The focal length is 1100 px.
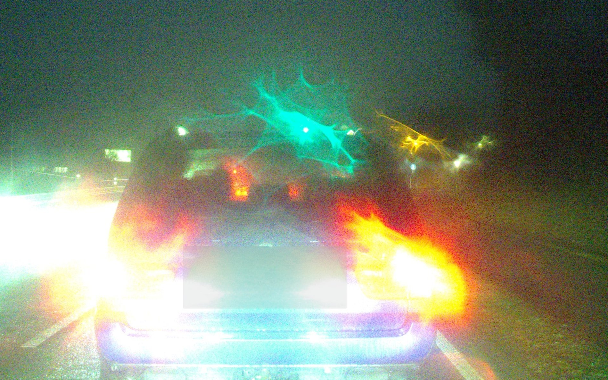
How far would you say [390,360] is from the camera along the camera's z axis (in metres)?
5.26

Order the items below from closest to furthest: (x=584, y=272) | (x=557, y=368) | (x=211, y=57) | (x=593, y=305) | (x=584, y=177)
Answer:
(x=211, y=57) → (x=557, y=368) → (x=593, y=305) → (x=584, y=272) → (x=584, y=177)

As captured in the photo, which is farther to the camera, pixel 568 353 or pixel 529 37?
pixel 529 37

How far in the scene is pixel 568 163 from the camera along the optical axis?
33585mm

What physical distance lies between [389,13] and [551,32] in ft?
109

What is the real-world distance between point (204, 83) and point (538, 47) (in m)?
32.9

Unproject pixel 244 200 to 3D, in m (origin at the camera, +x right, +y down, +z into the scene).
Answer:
(-0.29, 0.05, 5.32)

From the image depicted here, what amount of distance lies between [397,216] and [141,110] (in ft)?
4.51

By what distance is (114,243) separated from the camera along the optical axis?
540cm

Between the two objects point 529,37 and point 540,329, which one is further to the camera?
point 529,37

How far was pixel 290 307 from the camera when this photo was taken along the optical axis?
17.4 ft

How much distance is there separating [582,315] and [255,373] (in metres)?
5.82

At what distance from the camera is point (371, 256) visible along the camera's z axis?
5.30m

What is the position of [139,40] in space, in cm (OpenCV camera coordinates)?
(-79, -71, 525)

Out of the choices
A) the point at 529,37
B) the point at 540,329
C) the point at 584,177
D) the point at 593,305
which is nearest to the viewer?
the point at 540,329

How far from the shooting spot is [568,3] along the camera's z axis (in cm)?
3516

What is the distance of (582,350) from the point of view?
8633 millimetres

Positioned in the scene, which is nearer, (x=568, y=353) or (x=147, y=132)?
(x=147, y=132)

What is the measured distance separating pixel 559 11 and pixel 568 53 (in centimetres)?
252

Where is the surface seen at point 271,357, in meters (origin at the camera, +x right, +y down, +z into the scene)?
(-0.16, 0.79, 5.23)

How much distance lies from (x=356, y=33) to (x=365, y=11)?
0.49 feet

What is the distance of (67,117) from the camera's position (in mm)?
5359

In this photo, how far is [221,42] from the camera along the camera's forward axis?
535 centimetres
